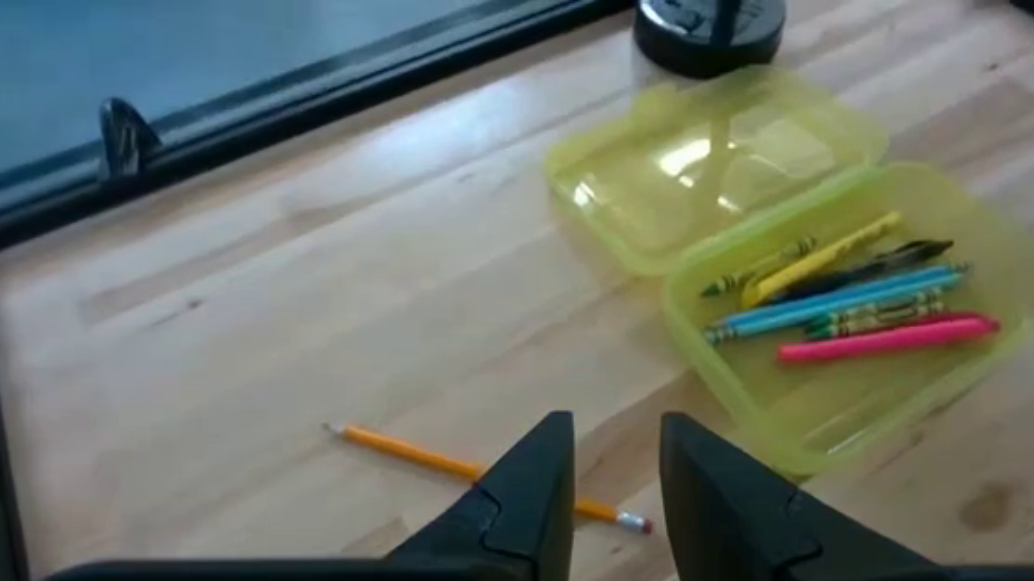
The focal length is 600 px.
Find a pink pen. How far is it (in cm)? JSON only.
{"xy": [955, 331], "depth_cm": 36.4}
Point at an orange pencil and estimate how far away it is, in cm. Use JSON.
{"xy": [355, 435], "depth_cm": 33.8}
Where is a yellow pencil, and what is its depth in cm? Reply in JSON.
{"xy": [756, 294], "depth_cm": 38.0}
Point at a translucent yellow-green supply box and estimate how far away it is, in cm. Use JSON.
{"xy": [736, 167], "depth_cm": 44.4}
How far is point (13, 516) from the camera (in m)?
0.31
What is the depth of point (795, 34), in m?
0.53
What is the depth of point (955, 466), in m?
0.34
